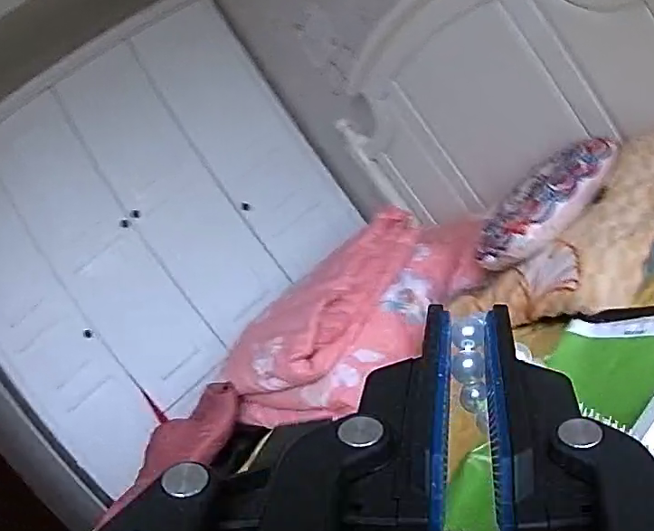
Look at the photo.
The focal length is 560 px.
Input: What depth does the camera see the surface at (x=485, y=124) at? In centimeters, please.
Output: Roughly 143.3 centimeters.
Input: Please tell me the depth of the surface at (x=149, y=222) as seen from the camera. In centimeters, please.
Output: Roughly 227.7 centimeters.
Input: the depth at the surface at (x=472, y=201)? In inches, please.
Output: Roughly 67.6 inches.
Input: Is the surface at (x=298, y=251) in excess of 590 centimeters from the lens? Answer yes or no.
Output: No.
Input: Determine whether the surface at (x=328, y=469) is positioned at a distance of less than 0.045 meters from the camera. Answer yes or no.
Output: No.
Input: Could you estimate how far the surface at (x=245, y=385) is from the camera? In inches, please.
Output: Roughly 57.3 inches.
